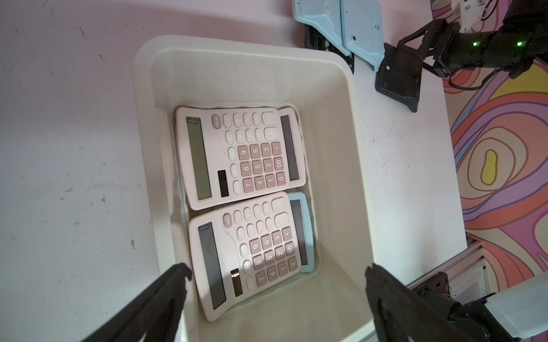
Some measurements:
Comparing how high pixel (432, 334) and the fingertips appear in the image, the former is lower.
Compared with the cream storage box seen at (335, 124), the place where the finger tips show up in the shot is lower.
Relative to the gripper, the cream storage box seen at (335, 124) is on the right.
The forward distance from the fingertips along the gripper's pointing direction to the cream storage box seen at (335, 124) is 0.173 meters.
